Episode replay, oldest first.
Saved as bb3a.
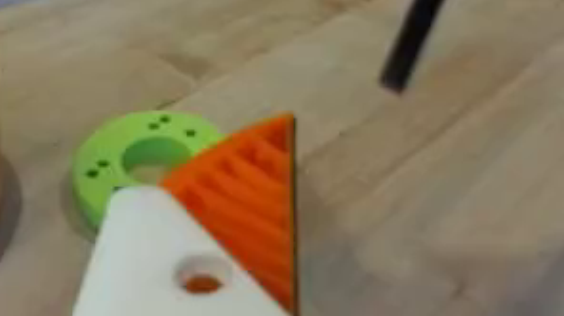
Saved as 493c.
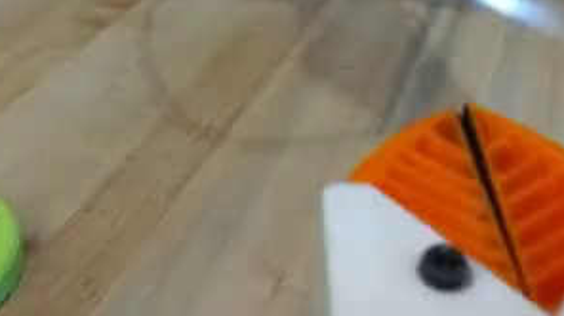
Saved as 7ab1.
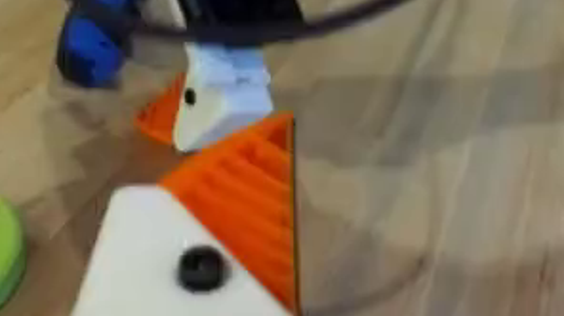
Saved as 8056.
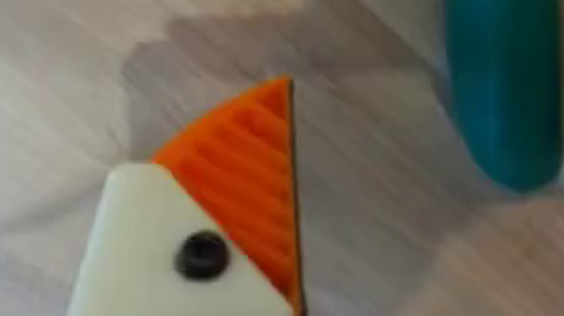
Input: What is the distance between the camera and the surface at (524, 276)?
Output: 25.8 centimeters
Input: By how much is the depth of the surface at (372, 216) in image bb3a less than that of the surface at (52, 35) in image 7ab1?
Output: 12.4 centimeters
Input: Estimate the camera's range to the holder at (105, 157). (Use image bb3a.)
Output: 37.4 centimeters
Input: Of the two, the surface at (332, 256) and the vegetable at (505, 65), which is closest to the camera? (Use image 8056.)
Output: The vegetable at (505, 65)
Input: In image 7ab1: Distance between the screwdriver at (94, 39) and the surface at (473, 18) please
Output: 31.1 centimeters
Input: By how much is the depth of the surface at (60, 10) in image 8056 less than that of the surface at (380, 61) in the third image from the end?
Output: 31.9 centimeters
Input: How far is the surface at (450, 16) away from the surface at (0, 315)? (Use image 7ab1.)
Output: 41.0 centimeters
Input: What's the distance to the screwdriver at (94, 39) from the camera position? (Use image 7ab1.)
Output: 44.5 centimeters
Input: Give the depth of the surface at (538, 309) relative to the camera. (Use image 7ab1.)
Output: 35.5 centimeters
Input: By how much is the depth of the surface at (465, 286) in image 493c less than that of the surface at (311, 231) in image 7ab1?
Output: 27.6 centimeters
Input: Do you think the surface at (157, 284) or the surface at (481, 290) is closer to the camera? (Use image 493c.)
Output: The surface at (481, 290)
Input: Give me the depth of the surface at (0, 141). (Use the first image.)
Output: 40.2 centimeters
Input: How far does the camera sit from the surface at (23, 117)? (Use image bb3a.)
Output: 42.1 centimeters
